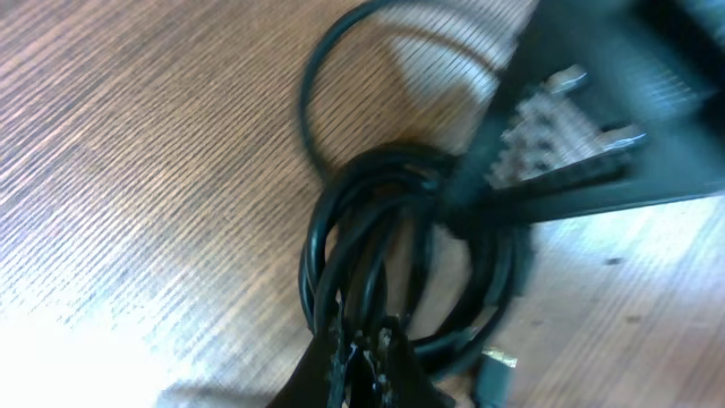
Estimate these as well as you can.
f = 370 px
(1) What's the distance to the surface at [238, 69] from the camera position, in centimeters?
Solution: ~15.8 centimeters.
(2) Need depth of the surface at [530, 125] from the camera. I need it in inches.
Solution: ~4.4 inches.
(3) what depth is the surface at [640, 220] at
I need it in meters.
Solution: ~0.206 meters.
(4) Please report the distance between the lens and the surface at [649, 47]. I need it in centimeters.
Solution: ~8.6 centimeters.
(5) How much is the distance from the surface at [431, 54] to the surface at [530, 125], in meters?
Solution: ~0.086 meters.
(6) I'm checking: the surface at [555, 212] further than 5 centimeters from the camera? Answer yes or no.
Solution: Yes.
